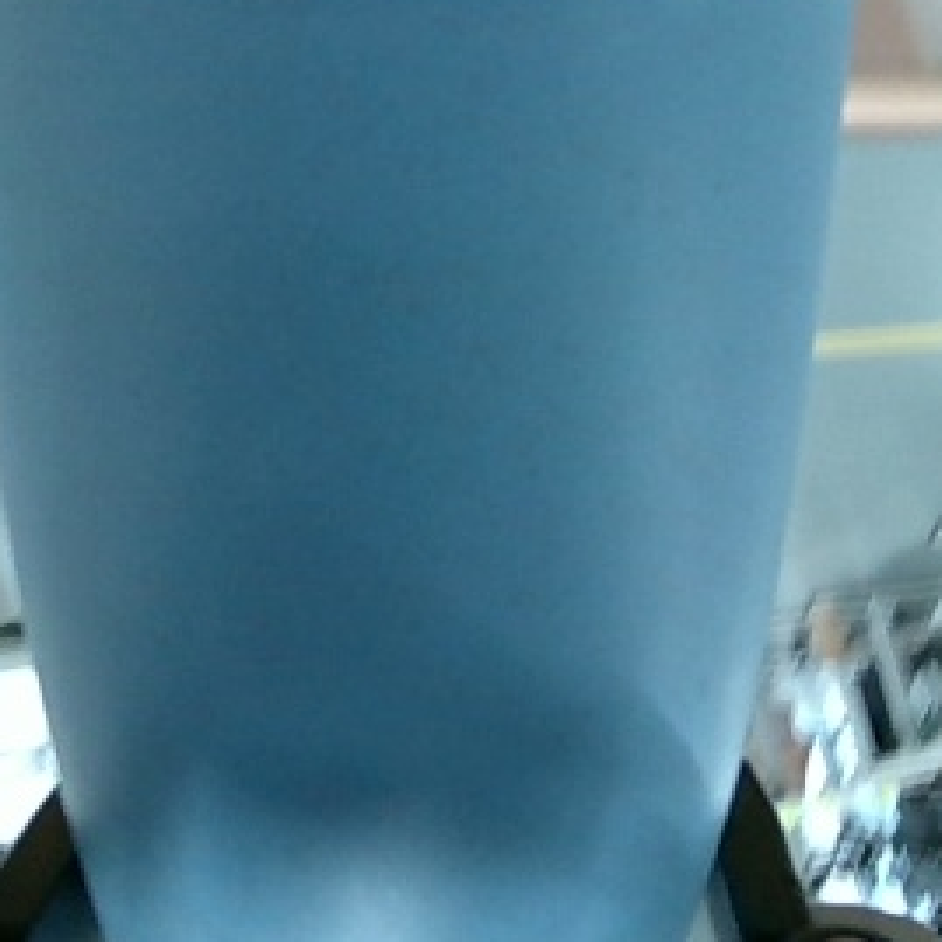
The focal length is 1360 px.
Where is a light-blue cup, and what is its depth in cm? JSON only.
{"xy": [390, 499], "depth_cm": 9.4}
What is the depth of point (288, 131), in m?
0.084
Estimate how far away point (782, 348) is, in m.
0.106
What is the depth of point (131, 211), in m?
0.089
